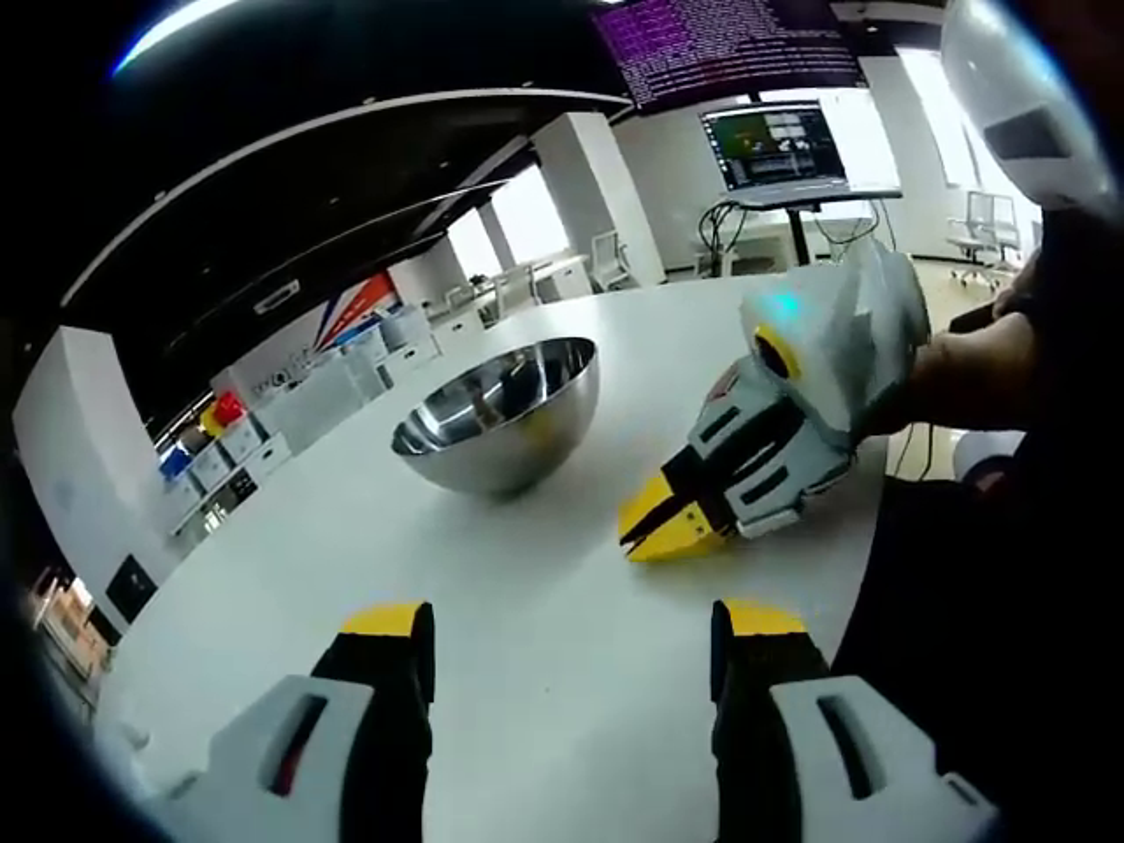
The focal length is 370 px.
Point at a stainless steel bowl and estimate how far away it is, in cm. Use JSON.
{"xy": [453, 448], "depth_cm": 24.3}
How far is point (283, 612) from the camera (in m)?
0.280
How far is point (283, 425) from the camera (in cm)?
159.4
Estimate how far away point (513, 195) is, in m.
4.940
